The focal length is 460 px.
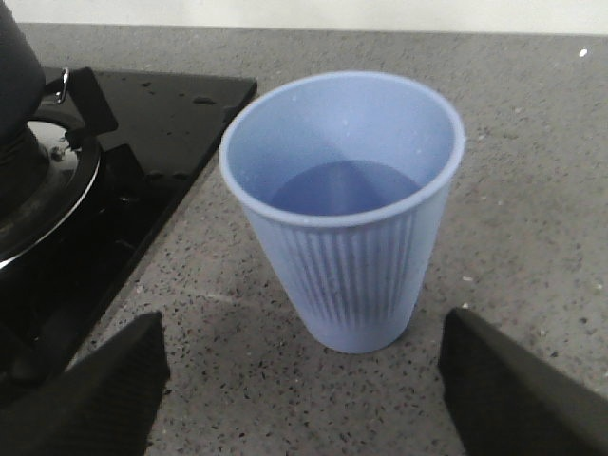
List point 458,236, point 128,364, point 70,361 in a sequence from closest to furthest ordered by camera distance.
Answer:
point 128,364, point 70,361, point 458,236

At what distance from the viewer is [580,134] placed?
30.5cm

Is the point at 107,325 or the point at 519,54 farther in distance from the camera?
the point at 519,54

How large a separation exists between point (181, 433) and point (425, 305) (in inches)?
4.97

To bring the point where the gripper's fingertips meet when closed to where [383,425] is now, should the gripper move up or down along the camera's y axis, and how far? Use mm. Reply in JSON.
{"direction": "down", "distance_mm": 54}

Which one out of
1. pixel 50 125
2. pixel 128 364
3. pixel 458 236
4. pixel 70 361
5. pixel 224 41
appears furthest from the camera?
pixel 224 41

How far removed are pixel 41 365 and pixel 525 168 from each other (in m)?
0.290

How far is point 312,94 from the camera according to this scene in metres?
0.182

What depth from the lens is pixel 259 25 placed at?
0.468 metres

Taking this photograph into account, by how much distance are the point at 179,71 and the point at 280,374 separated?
31.2 cm

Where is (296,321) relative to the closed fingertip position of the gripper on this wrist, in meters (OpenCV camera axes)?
(-0.006, 0.020, 0.116)

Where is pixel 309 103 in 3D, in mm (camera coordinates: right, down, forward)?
(1, -45, 184)

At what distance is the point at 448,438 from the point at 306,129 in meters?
0.137

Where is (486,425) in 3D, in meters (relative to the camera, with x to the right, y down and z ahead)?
(0.035, 0.040, 0.092)

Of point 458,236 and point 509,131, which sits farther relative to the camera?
point 509,131

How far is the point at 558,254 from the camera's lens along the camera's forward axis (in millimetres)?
244

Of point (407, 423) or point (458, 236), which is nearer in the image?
point (407, 423)

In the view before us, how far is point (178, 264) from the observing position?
0.884 feet

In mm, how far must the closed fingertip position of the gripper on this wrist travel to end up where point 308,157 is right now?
96

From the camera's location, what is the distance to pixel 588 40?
0.380 metres

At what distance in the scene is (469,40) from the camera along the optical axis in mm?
402

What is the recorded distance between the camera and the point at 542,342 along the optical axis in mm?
211

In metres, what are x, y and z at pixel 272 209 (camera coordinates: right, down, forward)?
(-0.011, -0.003, 0.137)

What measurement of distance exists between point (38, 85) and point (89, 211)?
0.081 metres

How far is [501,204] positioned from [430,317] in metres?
0.090

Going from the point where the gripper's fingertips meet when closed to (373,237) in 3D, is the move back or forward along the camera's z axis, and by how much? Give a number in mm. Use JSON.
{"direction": "forward", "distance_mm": 22}

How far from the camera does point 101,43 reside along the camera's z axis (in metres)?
0.487
